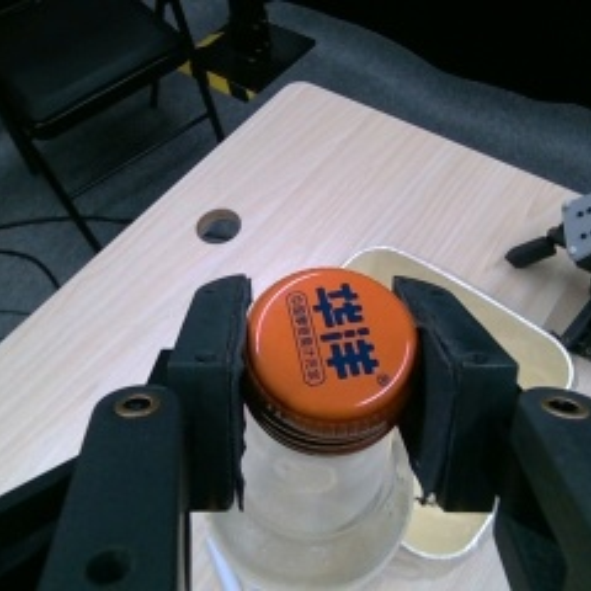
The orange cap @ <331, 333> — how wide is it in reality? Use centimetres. 2.6 centimetres
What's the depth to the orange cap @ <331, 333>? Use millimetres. 88 millimetres
